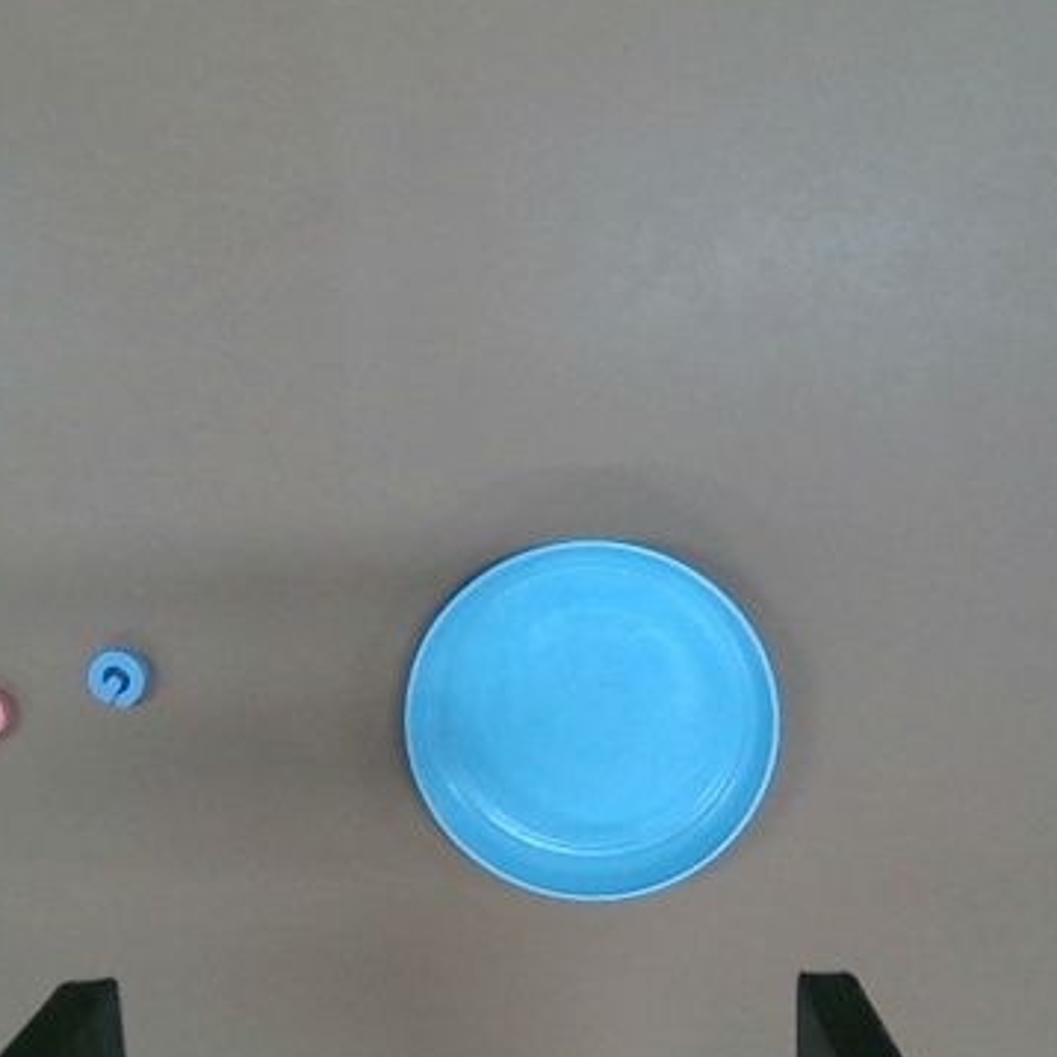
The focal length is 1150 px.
true width of the blue plate at pixel (591,710) = 19.5 centimetres.
